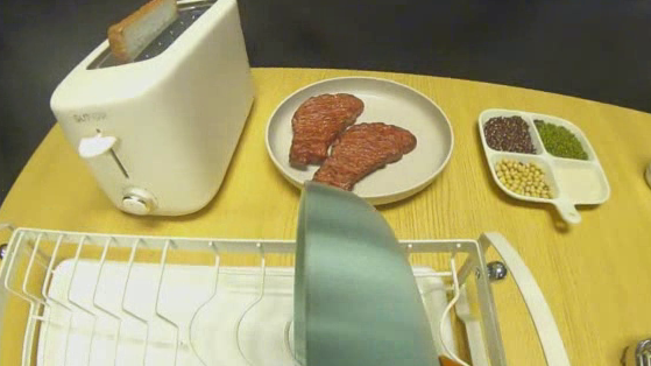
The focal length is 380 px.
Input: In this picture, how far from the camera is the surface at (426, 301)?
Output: About 26.8 cm from the camera.
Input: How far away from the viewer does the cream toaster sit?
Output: Looks like 26.6 cm.
